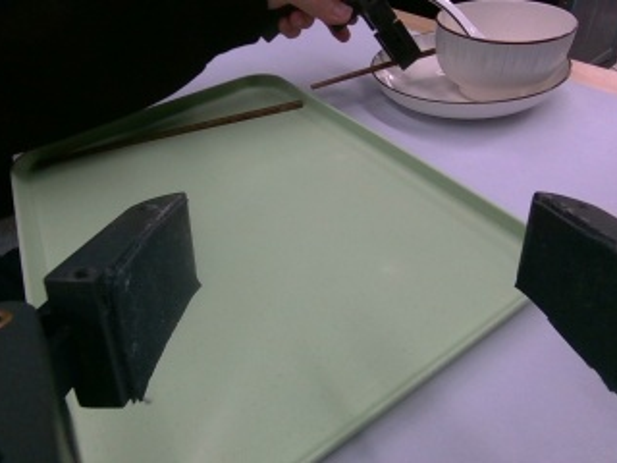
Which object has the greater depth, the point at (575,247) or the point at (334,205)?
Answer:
point at (334,205)
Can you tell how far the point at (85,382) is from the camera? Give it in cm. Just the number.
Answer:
8
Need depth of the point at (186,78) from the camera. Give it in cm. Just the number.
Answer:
39
